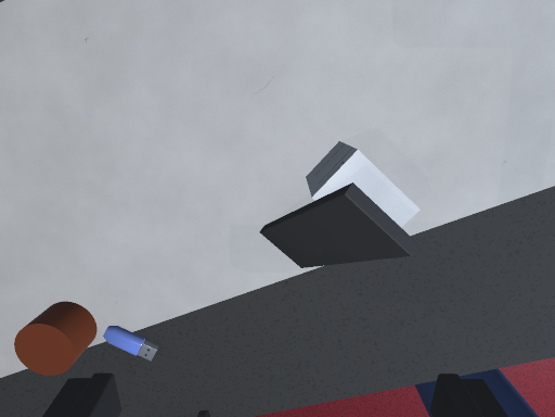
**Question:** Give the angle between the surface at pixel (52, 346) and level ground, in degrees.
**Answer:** 0 deg

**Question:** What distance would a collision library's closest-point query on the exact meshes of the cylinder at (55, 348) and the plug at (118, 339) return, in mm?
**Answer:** 8 mm

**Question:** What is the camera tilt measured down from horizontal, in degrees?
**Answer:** 75 deg

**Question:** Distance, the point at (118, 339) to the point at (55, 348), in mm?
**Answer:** 41 mm

